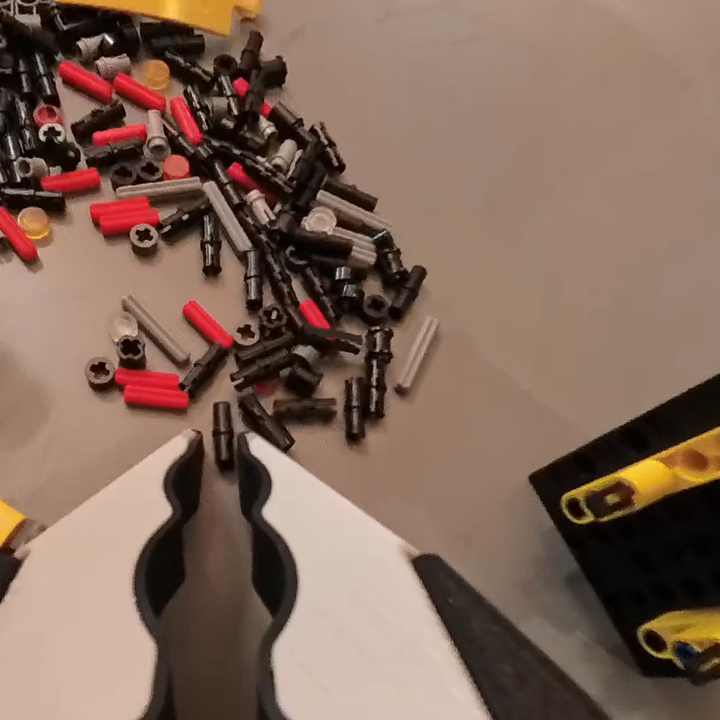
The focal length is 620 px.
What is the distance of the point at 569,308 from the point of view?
204mm

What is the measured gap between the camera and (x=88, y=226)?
170mm

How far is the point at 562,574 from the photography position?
0.16m

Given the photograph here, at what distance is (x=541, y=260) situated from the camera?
8.26 inches

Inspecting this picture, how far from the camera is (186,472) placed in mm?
117

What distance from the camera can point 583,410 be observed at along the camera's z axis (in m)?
0.19

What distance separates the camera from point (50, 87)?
0.18m

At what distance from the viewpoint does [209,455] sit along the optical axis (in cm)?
15.0

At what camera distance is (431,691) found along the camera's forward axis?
0.07 meters
